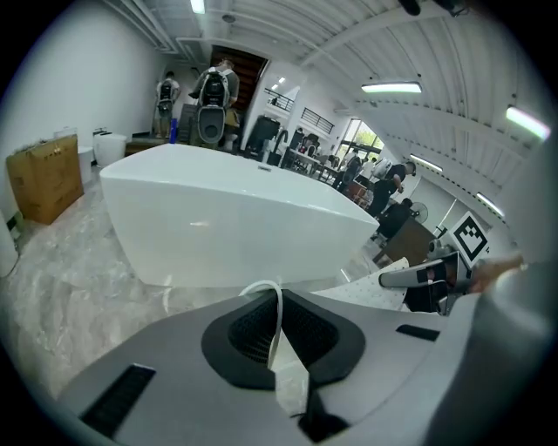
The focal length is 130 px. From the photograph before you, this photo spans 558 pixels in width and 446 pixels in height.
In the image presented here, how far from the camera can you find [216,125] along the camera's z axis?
1.340 m

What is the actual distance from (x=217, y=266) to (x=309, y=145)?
3.609 meters

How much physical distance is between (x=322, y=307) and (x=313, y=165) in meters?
3.793

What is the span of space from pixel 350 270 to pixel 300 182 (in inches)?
39.84

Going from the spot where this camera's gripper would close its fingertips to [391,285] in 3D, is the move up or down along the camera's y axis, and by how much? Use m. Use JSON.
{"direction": "down", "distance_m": 0.038}

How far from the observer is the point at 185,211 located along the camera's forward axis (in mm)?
360

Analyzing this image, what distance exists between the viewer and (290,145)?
9.637 feet

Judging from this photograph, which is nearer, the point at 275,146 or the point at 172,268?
the point at 172,268

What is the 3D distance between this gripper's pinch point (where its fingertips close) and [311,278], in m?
0.907

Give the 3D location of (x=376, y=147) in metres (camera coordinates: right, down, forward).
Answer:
(3.766, -3.001, 3.803)

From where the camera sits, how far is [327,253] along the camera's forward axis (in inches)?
29.64

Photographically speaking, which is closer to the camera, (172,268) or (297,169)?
(172,268)

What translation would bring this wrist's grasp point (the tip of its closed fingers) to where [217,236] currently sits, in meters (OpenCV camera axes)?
(-0.219, -0.020, 0.345)

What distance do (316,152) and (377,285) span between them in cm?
385.1

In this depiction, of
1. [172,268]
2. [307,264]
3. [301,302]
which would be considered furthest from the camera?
[307,264]

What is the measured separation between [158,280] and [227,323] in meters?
0.756

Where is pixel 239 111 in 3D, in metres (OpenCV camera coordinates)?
(-0.964, -3.080, 2.751)

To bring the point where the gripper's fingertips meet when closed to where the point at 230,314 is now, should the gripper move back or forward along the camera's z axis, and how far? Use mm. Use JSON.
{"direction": "back", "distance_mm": 41}

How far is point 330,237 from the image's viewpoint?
65.9cm

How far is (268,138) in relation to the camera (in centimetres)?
273.1

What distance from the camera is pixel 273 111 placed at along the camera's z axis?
274.5 centimetres

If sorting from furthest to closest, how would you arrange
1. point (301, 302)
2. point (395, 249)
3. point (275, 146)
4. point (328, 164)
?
point (328, 164) > point (275, 146) > point (395, 249) > point (301, 302)

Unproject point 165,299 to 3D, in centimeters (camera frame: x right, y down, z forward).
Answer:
(-55.1, 36.0, 49.3)

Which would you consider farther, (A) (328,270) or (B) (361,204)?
(B) (361,204)

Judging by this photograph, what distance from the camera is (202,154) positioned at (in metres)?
0.733

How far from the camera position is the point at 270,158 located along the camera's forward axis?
8.553 ft

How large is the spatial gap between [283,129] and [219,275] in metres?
3.341
